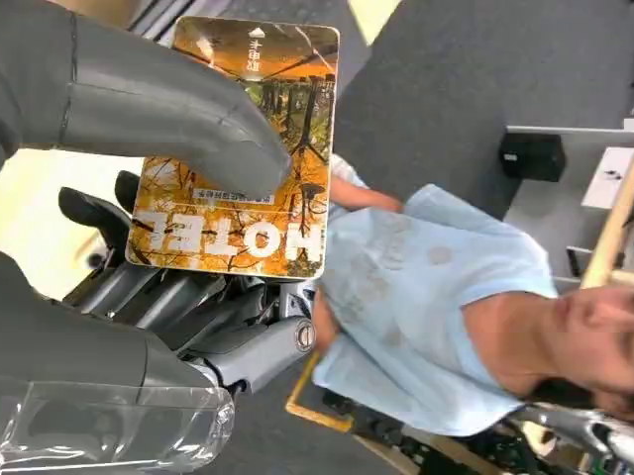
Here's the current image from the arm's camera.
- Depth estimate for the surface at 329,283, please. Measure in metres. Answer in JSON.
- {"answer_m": 0.82}
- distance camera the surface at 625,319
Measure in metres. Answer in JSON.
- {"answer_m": 0.56}
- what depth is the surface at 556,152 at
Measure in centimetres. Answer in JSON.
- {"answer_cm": 230}
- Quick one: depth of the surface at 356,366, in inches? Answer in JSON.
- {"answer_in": 30}
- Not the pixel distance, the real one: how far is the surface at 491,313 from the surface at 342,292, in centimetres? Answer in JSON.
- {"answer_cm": 25}
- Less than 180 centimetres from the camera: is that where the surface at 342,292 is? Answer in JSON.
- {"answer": true}
